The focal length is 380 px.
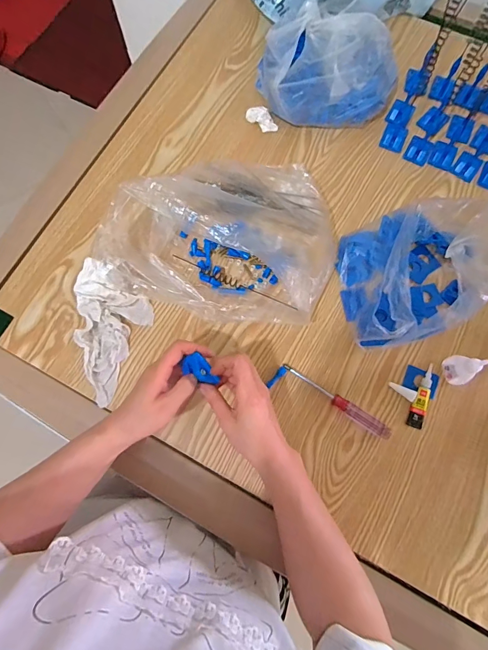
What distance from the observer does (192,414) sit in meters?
0.49

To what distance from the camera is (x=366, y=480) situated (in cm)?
46.7

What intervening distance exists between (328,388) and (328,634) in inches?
9.97

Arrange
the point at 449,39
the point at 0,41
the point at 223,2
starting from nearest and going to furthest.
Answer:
1. the point at 449,39
2. the point at 223,2
3. the point at 0,41

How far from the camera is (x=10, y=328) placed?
517mm

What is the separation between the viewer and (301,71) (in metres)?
0.53

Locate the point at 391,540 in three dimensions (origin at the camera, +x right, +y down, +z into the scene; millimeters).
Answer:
(174, 255, 450)

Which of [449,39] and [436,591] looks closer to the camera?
[436,591]

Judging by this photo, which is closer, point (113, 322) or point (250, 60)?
point (113, 322)

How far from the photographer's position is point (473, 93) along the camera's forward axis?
0.58 m

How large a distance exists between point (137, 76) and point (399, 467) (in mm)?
723

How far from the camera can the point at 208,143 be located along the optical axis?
0.59m

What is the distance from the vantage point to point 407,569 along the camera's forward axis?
1.454 ft

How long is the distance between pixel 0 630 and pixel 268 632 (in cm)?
22.1

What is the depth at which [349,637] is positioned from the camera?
35.9 centimetres

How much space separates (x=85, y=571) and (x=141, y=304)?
30.9cm

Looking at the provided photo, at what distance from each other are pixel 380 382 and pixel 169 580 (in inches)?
12.95

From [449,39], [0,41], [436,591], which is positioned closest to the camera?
[436,591]

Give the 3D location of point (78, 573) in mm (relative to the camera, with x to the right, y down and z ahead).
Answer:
(-131, 197, 302)

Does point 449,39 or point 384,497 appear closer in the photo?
point 384,497

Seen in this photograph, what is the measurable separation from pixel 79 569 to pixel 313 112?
612 millimetres

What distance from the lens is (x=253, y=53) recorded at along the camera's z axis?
64.1 cm

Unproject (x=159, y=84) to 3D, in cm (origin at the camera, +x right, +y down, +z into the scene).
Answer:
(-14.0, -39.9, 63.2)
